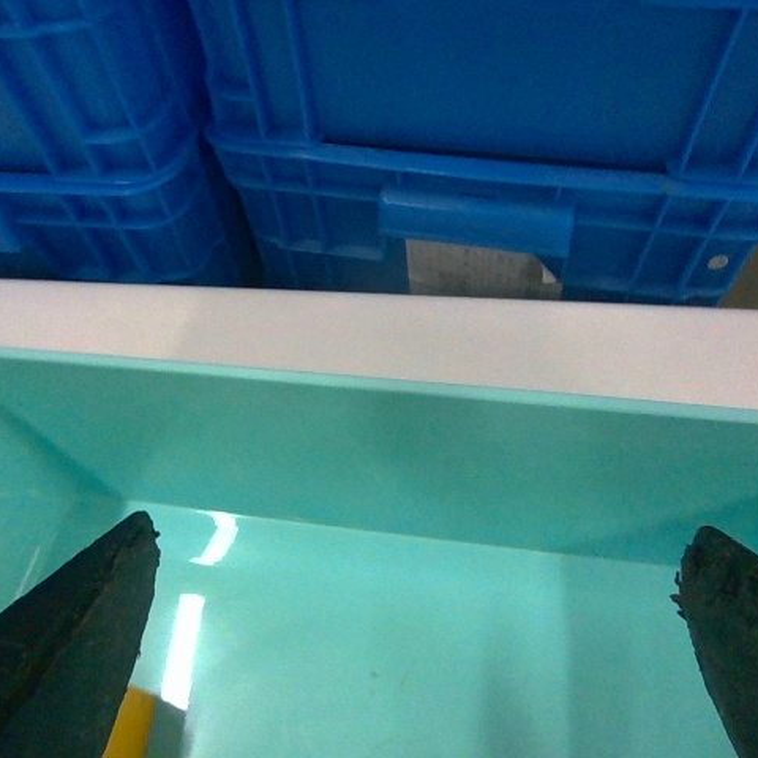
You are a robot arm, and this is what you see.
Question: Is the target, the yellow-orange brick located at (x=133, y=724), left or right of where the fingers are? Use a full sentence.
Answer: Relative to my fingers, the yellow-orange brick located at (x=133, y=724) is on my left.

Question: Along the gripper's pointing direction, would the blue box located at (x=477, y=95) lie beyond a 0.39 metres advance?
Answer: nope

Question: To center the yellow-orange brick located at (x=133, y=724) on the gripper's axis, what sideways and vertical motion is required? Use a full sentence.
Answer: The in-plane displacement from the gripper axis to the yellow-orange brick located at (x=133, y=724) amounts to 0.090 metres to the left and 0.140 metres down.

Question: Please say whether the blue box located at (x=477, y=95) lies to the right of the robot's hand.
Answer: yep

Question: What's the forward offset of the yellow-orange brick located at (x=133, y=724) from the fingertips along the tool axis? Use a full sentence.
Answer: The gripper's remaining advance to be level with the yellow-orange brick located at (x=133, y=724) is 0.055 metres.

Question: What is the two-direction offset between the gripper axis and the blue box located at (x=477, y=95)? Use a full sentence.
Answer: The in-plane displacement from the gripper axis to the blue box located at (x=477, y=95) amounts to 0.043 metres to the right and 0.043 metres up.

